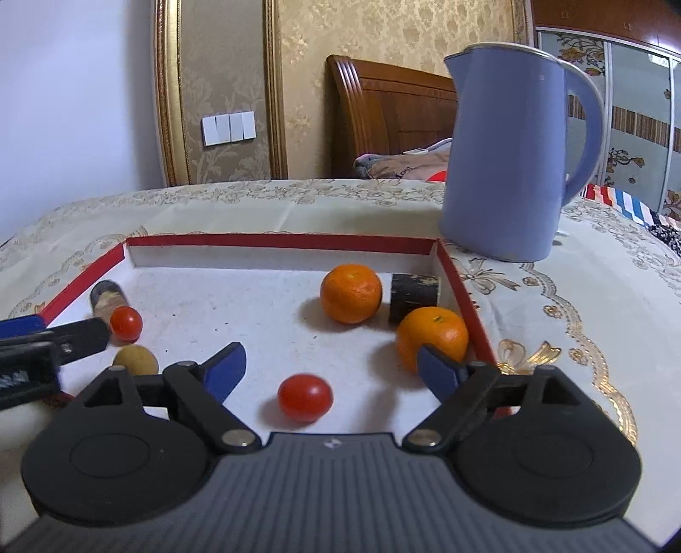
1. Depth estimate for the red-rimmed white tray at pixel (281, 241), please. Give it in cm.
Somewhere near 27.4 centimetres.
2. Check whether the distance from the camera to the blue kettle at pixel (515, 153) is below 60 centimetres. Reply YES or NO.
YES
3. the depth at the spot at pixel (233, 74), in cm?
I'd say 80.4 centimetres.
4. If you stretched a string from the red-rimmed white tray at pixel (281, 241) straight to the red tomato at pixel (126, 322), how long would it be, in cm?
That's roughly 14.7 centimetres.
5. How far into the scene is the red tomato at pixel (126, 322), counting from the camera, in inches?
Roughly 7.4 inches.
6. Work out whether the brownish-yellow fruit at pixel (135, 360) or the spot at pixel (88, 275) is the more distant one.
Probably the spot at pixel (88, 275).
